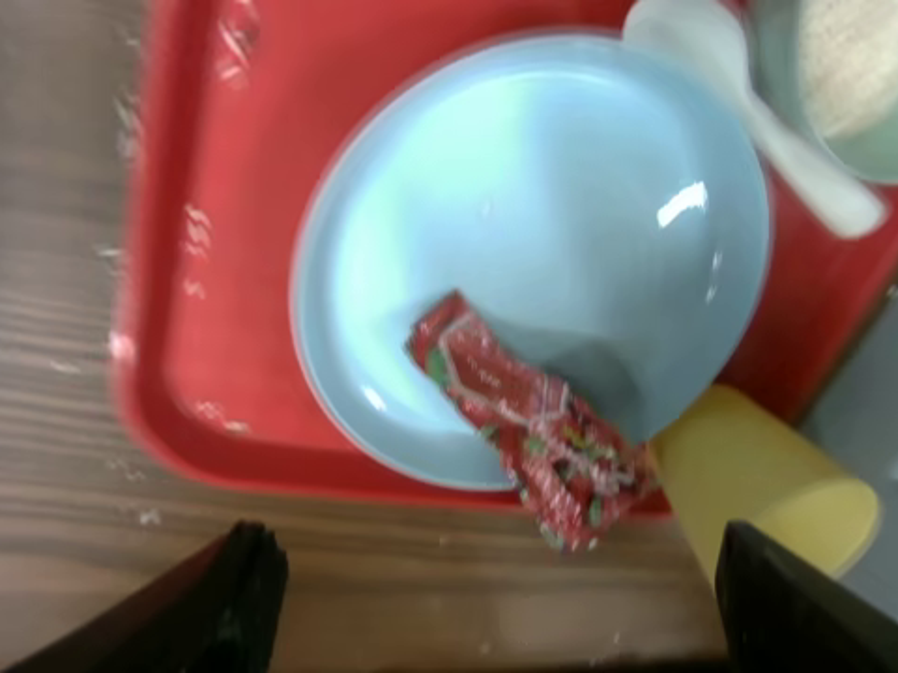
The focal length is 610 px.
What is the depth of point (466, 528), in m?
0.315
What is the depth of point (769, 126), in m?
0.229
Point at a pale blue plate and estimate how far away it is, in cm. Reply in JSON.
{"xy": [547, 186], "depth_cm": 22.2}
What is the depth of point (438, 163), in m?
0.207
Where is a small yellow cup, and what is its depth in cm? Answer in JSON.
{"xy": [743, 470], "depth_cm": 24.2}
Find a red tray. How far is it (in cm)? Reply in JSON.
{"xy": [272, 73], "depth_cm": 18.4}
